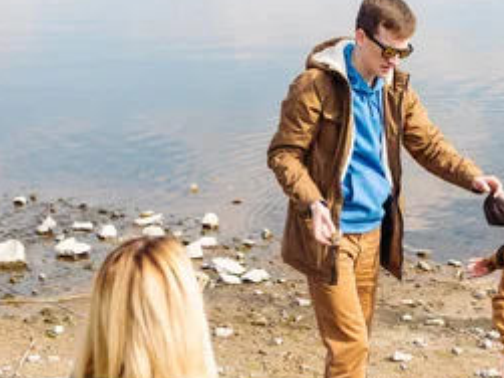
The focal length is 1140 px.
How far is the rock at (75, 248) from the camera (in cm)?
1233.6
